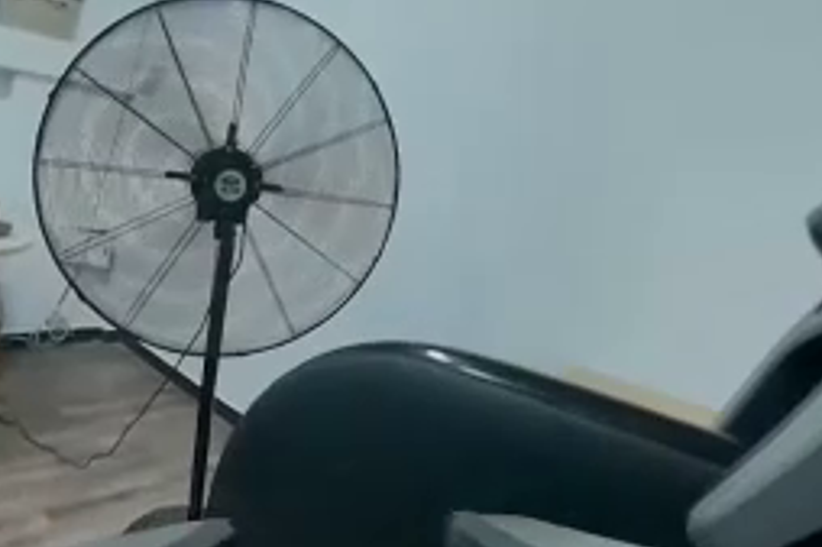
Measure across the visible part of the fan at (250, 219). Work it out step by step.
Actual span: about 75.2 cm
Opposite edges: (92, 303), (392, 144)
Span in the image = sqrt((392 - 92)^2 + (303 - 144)^2) = 340 px
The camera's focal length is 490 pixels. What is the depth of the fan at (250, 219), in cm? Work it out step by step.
Distance from the camera = focal length * actual span / span in the image = 490 * 75.2 / 340 = 108.4 cm
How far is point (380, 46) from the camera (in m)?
1.649
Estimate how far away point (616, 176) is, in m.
1.180
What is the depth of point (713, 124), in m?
1.016
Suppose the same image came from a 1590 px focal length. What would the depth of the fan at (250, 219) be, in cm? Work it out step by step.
Distance from the camera = focal length * actual span / span in the image = 1590 * 75.2 / 340 = 351.7 cm
